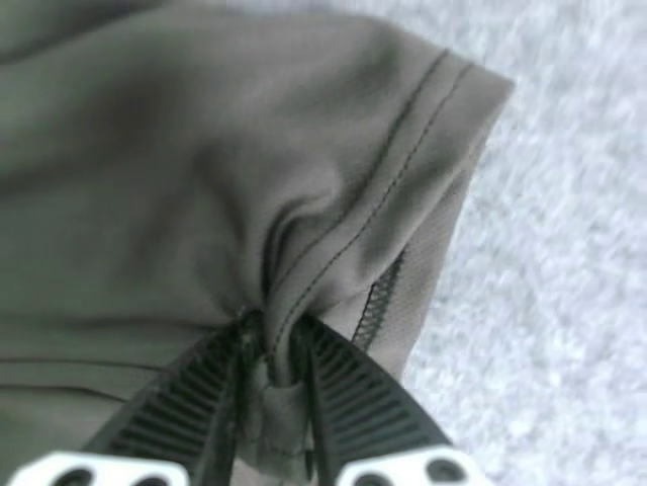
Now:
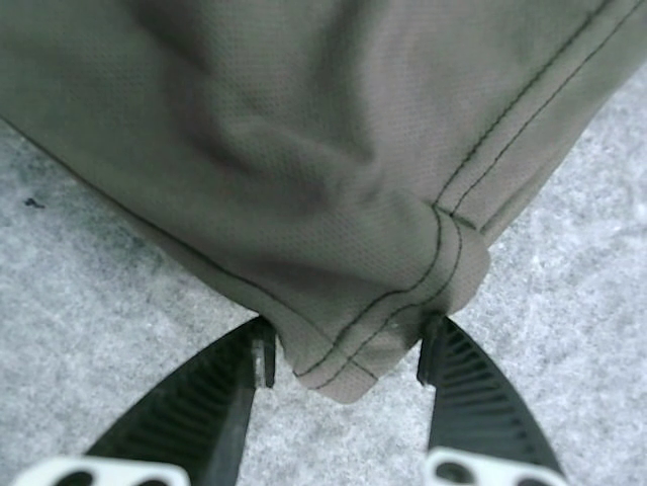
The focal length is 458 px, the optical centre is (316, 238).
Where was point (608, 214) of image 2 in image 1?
[488, 437]
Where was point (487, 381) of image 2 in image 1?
on the gripper
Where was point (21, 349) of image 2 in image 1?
out of view
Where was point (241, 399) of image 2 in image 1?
on the gripper
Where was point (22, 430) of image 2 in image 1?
out of view
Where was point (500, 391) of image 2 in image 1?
on the gripper
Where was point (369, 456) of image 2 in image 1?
out of view
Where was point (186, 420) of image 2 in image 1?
on the gripper
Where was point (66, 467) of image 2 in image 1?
on the gripper
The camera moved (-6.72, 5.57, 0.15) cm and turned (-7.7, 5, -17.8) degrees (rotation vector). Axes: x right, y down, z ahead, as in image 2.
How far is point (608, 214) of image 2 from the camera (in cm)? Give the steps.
Same point in image 1: (488, 437)
Lens distortion: small
Without the rotation = (488, 437) rotated by (7.7, -5, 17.8) degrees = (382, 398)
Disparity in x = 382 - 608 = -226 px
Pixels from centre = 382 - 316 = 66 px
Depth = (focal length * move right - pixels from centre * move ahead) / disparity = (458 * (-6.72) - 66 * 0.15) / (-226) = (-3077.76 - 9.9) / (-226) = -3087.66 / (-226) = 13.7 cm
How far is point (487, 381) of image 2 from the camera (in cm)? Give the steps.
Same point in image 1: it moves with the camera, so can't triangulate
Depth by eye: about 9.4 cm
